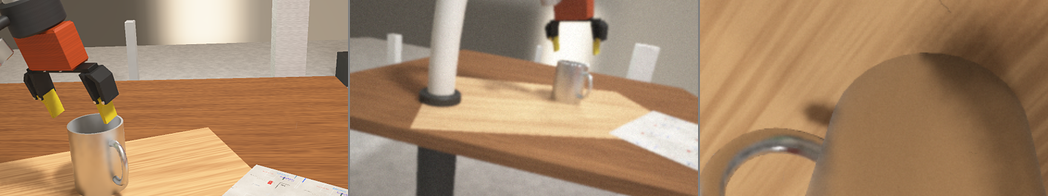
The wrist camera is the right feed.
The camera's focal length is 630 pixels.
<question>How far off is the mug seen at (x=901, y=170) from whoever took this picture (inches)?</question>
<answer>around 6.9in</answer>
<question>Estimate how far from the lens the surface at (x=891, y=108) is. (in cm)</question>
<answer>around 21.3cm</answer>
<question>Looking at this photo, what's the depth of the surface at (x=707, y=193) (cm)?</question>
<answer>around 20.1cm</answer>
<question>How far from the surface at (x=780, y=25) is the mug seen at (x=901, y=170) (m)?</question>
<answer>around 0.102m</answer>
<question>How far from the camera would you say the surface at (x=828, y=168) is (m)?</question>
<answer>around 0.200m</answer>
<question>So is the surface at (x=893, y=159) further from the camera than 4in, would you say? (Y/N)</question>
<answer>Y</answer>
